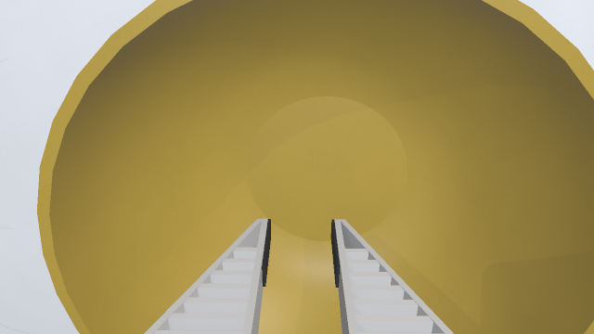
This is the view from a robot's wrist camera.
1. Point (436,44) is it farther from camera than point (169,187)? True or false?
false
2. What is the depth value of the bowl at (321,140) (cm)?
15.9
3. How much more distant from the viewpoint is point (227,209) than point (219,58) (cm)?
3.7
